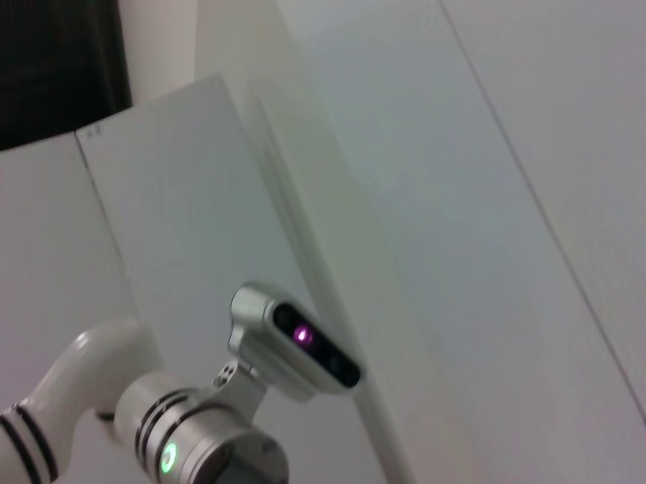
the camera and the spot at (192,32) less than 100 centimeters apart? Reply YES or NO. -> NO
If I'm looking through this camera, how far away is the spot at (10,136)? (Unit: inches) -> The spot at (10,136) sits about 170.1 inches away.
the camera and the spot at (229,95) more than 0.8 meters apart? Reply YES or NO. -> YES
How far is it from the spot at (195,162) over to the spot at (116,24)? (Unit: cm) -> Estimated: 220.0 centimeters.
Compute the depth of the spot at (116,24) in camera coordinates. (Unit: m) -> It's 3.148 meters away.
